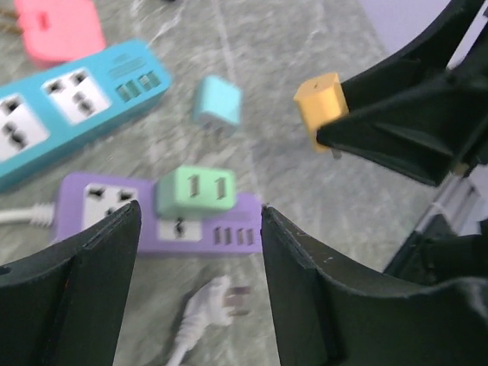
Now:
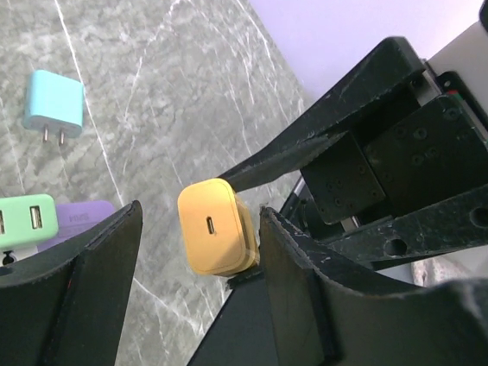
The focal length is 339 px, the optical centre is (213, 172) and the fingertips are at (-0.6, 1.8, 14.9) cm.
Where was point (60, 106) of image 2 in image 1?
[225, 107]
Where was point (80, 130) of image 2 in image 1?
[233, 132]
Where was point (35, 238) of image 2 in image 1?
[216, 207]
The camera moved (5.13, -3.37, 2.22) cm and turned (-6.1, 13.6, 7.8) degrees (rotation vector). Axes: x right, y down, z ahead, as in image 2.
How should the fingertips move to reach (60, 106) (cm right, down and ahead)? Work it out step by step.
Match in image 1: (225, 107)
Lens distortion: small
Corrected for the turn = (225, 107) rotated by (6.1, -13.6, -7.8) degrees = (131, 71)
Shift in x = 131 - 60 = 71 px
Pixels from centre = 131 - 213 = -82 px
Depth = (focal length * move right - pixels from centre * move ahead) / shift = (339 * 5.13 - (-82) * 2.22) / 71 = (1739.07 - (-182.04)) / 71 = 1921.11 / 71 = 27.1 cm
Right of the camera = (x - centre x) * depth / focal length = (60 - 213) * 27.1 / 339 = -12.2 cm
Down from the camera = (y - centre y) * depth / focal length = (106 - 172) * 27.1 / 339 = -5.3 cm
From the fingertips = (right, down, depth) - fingertips = (-12.2, -5.3, 27.1) - (-0.6, 1.8, 14.9) = (-11.6, -7.1, 12.2) cm
Is that point where the fingertips would close? no
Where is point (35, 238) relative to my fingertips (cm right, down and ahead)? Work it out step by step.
Match in image 1: (216, 207)
Lens distortion: small
Corrected for the turn = (216, 207) rotated by (6.1, -13.6, -7.8) degrees = (137, 176)
Shift in x = 137 - 35 = 102 px
Pixels from centre = 137 - 213 = -76 px
Depth = (focal length * move right - pixels from centre * move ahead) / shift = (339 * 5.13 - (-76) * 2.22) / 102 = (1739.07 - (-168.72)) / 102 = 1907.79 / 102 = 18.7 cm
Right of the camera = (x - centre x) * depth / focal length = (35 - 213) * 18.7 / 339 = -9.8 cm
Down from the camera = (y - centre y) * depth / focal length = (238 - 172) * 18.7 / 339 = 3.6 cm
From the fingertips = (right, down, depth) - fingertips = (-9.8, 3.6, 18.7) - (-0.6, 1.8, 14.9) = (-9.2, 1.8, 3.8) cm
Is that point where the fingertips would close? no
